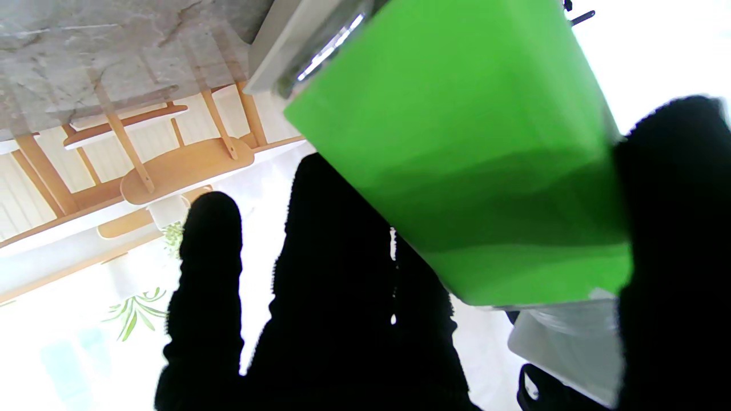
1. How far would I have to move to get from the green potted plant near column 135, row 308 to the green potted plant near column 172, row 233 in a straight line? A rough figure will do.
10cm
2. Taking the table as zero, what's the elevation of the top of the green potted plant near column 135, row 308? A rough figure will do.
26cm
